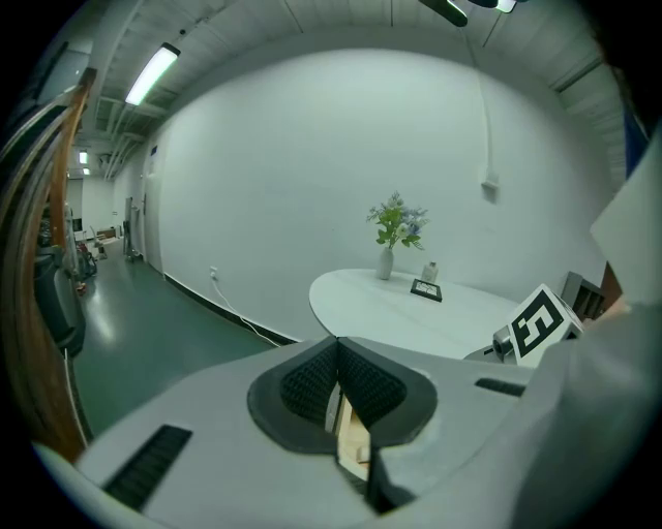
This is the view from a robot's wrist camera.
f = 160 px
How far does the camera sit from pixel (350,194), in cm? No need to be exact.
74 centimeters
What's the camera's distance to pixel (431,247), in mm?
697 millimeters
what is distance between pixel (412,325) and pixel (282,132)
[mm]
1120 millimeters
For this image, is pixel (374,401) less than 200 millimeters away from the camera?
yep
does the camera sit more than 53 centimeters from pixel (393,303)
nope
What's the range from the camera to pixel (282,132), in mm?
747 millimeters
